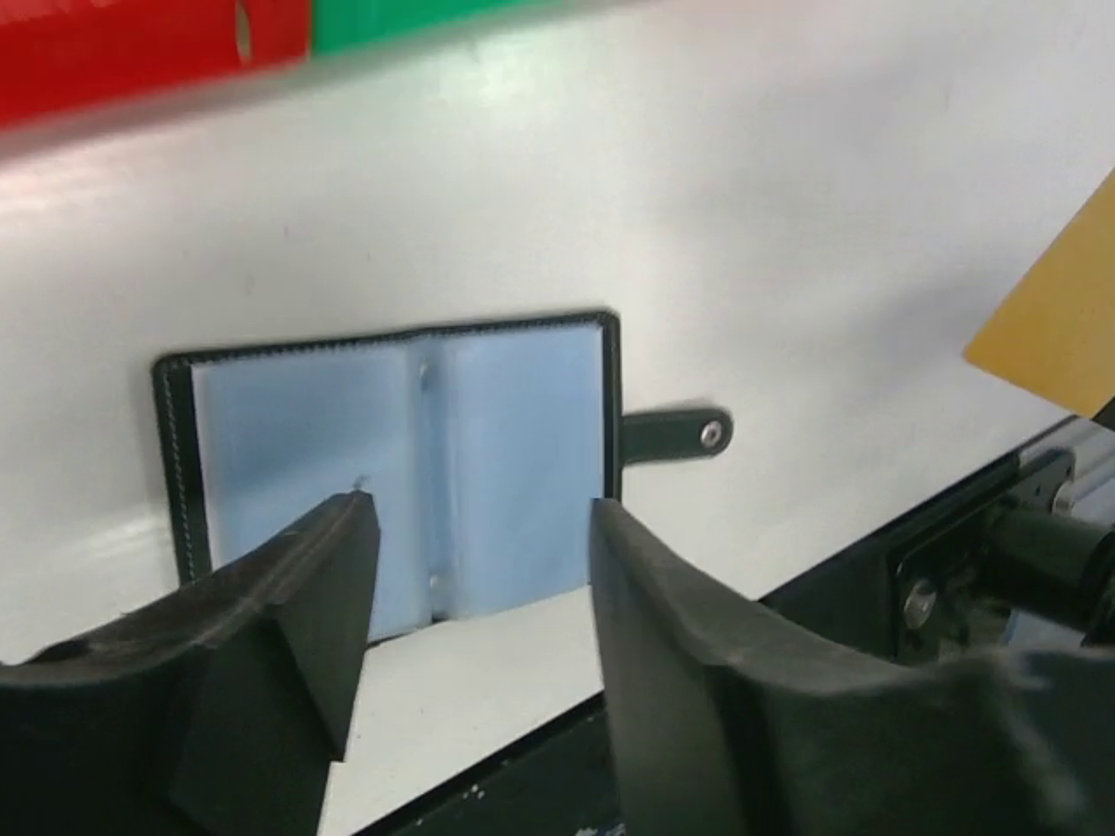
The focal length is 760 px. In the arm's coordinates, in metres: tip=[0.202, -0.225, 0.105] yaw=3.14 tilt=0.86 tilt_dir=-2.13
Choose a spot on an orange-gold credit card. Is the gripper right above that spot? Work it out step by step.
Orange-gold credit card: pixel (1105, 335)
Spot straight below the gripper: (332, 432)
Error right in the image ≈ 0.131 m
Error up in the image ≈ 0.032 m
Image right, in the arm's axes = (cos(yaw), sin(yaw)) = (cos(3.14), sin(3.14)) = (-1.000, 0.002)
Image up, in the arm's axes = (-sin(yaw), cos(yaw)) = (-0.002, -1.000)
Move = error right × image right + error up × image up = 0.131 × (-1.000, 0.002) + 0.032 × (-0.002, -1.000) = (-0.131, -0.032) m
New position = tip + move = (0.202, -0.225) + (-0.131, -0.032) = (0.071, -0.257) m
Length of the move = √((-0.131)² + (-0.032)²) = 0.135 m
Lined up (within 0.02 m)? 0.135 ≥ 0.02, so no
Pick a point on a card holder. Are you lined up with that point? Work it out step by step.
Card holder: pixel (453, 418)
Spot straight below the gripper: (332, 432)
Error right in the image ≈ 0.039 m
Error up in the image ≈ 0.000 m
Image right, in the arm's axes = (cos(yaw), sin(yaw)) = (cos(3.14), sin(3.14)) = (-1.000, 0.002)
Image up, in the arm's axes = (-sin(yaw), cos(yaw)) = (-0.002, -1.000)
Move = error right × image right + error up × image up = 0.039 × (-1.000, 0.002) + 0.000 × (-0.002, -1.000) = (-0.039, 0.000) m
New position = tip + move = (0.202, -0.225) + (-0.039, 0.000) = (0.163, -0.225) m
Length of the move = √((-0.039)² + 0.000²) = 0.039 m
Lined up (within 0.02 m)? 0.039 ≥ 0.02, so no
